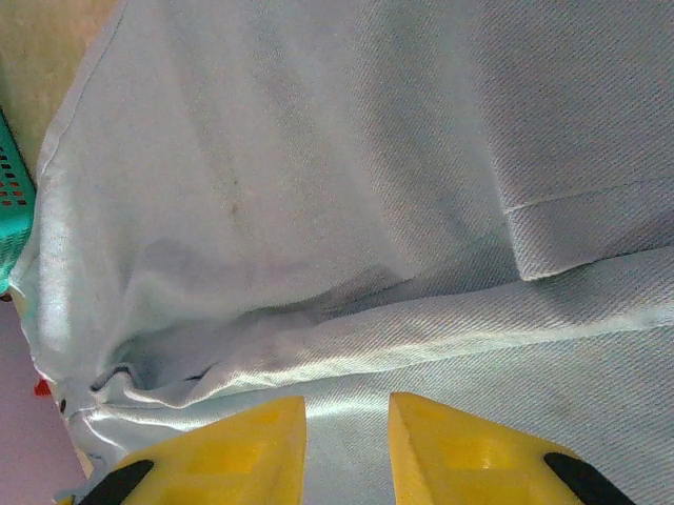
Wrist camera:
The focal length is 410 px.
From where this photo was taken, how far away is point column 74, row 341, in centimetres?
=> 48.2 cm
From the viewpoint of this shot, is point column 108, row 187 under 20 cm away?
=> No
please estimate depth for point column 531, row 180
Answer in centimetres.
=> 14.1 cm
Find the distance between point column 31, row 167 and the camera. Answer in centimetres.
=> 43.6 cm
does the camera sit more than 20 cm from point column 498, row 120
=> No
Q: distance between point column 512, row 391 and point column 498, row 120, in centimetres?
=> 10.6 cm
